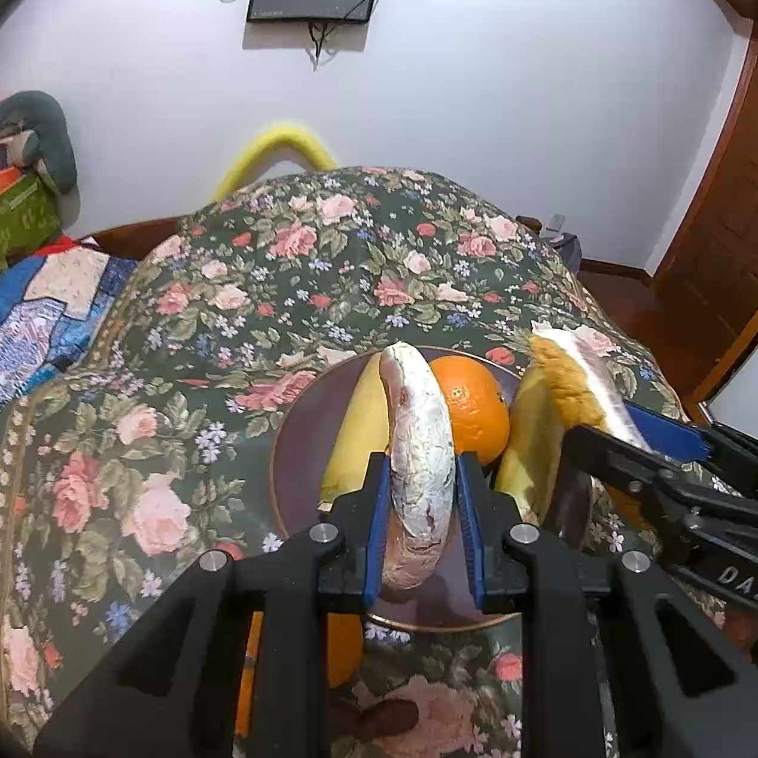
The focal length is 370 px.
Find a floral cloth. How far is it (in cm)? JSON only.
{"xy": [131, 466], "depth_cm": 16.3}
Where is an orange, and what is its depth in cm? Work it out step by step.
Location: (470, 387)
Edge pixels: (459, 355), (491, 462)
Size in pixels = √((491 - 459)² + (462 - 355)²) = 112 px
Physical size ≈ 6.2 cm
Distance from the camera = focal length × physical size / size in pixels = 370 × 6.2 / 112 = 20.5 cm
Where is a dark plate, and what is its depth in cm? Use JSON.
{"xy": [440, 603], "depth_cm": 15.7}
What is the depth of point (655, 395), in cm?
32.6
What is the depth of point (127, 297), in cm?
35.8
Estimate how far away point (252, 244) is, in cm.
42.8
